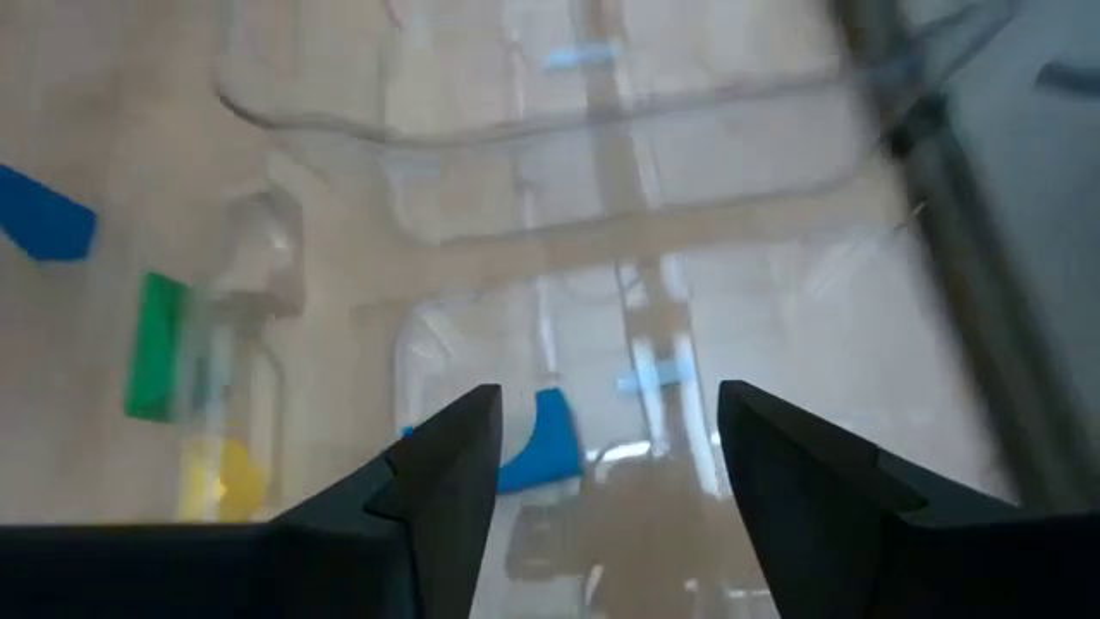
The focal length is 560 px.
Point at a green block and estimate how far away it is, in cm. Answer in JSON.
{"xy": [150, 389], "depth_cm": 22.3}
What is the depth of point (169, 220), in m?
0.283
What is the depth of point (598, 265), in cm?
24.5
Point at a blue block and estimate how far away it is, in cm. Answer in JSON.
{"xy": [47, 222], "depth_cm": 26.7}
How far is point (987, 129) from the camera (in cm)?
21.3
